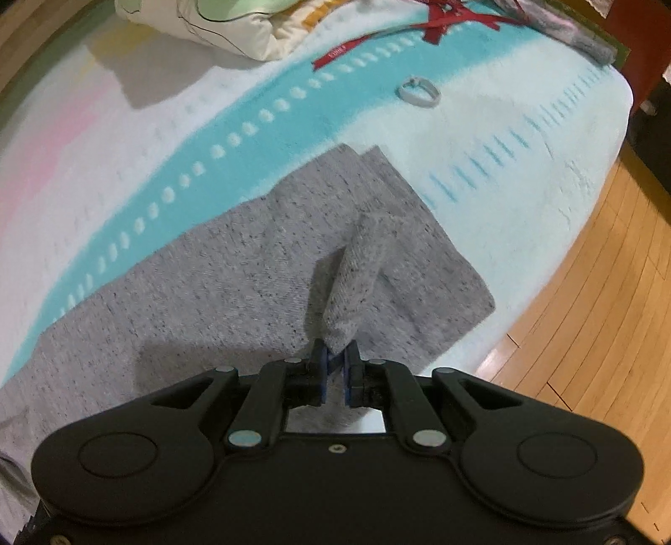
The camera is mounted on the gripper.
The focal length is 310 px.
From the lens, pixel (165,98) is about 22.4 cm away.
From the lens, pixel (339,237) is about 17.6 cm away.
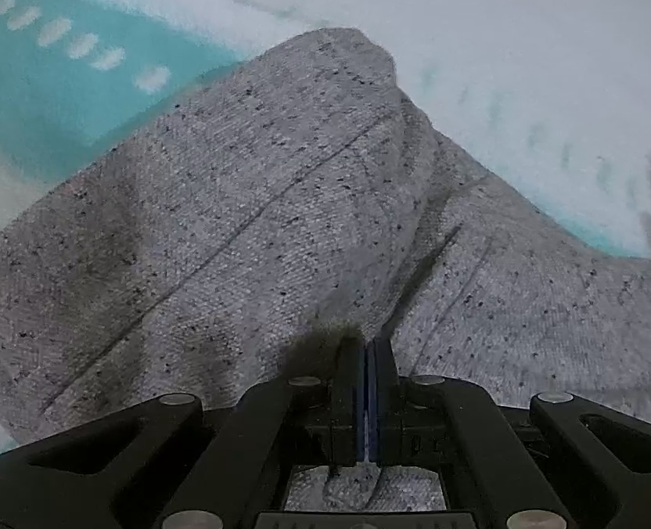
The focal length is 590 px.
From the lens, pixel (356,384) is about 11.1 cm away.
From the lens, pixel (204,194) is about 14.3 cm away.
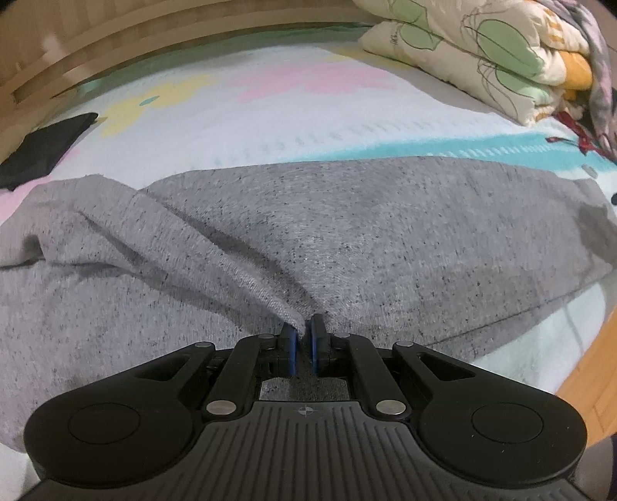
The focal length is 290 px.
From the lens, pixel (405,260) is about 18.0 cm away.
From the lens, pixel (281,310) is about 14.7 cm away.
